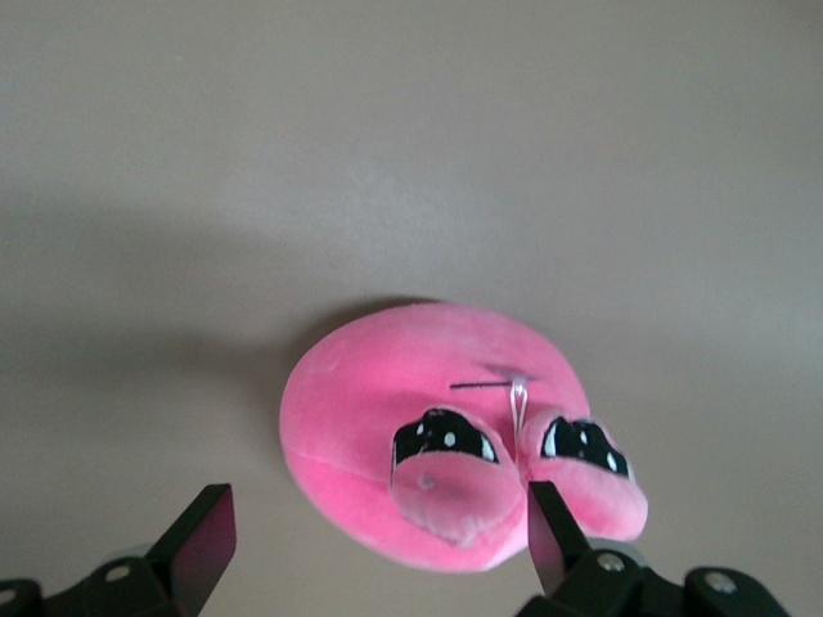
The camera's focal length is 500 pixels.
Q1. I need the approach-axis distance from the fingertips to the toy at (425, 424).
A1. 0.04 m

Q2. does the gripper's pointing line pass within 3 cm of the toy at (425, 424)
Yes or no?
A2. Yes

